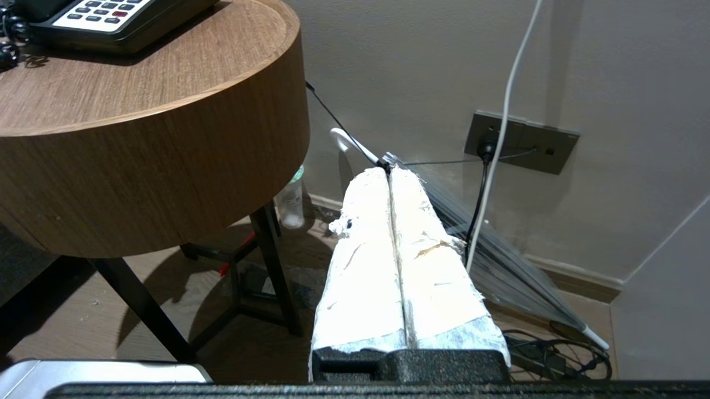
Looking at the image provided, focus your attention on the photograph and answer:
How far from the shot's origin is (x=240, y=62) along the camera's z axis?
1.159 feet

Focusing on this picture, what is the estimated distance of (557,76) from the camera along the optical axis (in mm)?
538

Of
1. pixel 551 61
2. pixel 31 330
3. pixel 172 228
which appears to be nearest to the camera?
pixel 172 228

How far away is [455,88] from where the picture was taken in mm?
609

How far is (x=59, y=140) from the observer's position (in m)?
0.273

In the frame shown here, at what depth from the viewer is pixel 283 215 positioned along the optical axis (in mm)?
955

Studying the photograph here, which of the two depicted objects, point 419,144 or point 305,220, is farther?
point 305,220

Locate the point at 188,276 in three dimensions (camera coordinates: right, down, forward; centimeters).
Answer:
(-40.6, 19.0, 86.2)

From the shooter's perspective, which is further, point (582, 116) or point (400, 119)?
point (400, 119)

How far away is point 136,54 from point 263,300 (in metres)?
0.581

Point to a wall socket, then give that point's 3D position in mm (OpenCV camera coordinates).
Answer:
[521, 143], at (287, -95, 623)

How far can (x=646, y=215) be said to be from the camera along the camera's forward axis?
643 mm

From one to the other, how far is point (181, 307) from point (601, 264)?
93.6cm

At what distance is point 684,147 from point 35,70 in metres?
0.834

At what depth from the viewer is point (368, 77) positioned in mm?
652

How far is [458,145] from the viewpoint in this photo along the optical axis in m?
0.684

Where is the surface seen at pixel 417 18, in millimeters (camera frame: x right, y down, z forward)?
(94, -279, 553)

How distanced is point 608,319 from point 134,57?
38.88 inches
